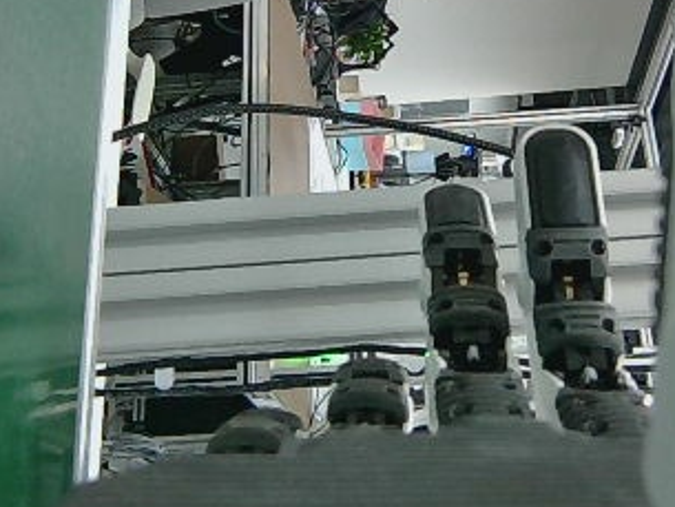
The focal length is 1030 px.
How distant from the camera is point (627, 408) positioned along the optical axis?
0.621 feet

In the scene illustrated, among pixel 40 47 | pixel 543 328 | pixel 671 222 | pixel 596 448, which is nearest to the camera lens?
pixel 671 222

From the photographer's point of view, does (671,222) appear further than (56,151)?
No

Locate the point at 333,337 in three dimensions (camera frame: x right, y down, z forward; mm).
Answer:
(-2, 35, 435)

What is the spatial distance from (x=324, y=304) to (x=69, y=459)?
17.5cm

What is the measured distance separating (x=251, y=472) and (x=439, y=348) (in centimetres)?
13.2

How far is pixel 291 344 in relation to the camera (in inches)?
17.21

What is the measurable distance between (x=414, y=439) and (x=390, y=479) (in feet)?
0.03

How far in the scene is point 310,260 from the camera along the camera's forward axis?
1.449 ft

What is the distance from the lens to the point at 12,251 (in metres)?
0.24

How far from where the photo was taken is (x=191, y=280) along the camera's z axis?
1.455ft

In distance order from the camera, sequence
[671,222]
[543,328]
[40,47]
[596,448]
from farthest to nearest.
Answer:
[40,47]
[543,328]
[596,448]
[671,222]

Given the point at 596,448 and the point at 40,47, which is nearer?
the point at 596,448

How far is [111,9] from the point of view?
0.33 metres

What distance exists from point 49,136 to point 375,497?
20.4 centimetres

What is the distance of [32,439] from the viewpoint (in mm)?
252

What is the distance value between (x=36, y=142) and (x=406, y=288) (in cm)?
20.9

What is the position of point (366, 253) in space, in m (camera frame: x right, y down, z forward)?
(0.012, 0.000, 0.441)

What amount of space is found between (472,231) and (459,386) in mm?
39

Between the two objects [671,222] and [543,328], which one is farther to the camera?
[543,328]

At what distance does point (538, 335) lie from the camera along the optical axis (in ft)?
0.70

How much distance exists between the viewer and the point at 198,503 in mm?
90

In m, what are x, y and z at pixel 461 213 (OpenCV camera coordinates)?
(0.029, -0.009, 0.238)
